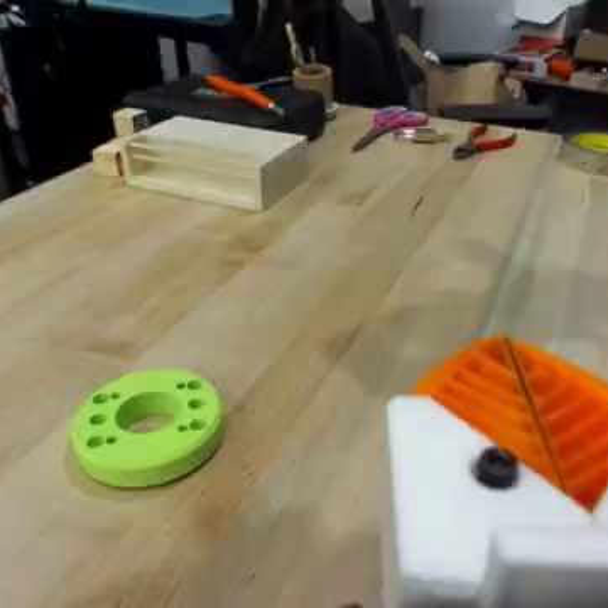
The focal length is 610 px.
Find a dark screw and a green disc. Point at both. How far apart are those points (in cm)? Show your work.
Dark screw: pixel (495, 463), depth ≈ 12.6 cm
Green disc: pixel (135, 455), depth ≈ 34.5 cm
Offset across the image ≈ 16.1 cm
Depth offset = 34.5 - 12.6 = 21.9 cm
Straight-line distance = sqrt(offset across the image^2 + depth offset^2) = sqrt(16.1^2 + 21.9^2) = 27.2 cm
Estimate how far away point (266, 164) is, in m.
0.655
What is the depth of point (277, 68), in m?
1.586
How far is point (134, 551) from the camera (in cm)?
31.7
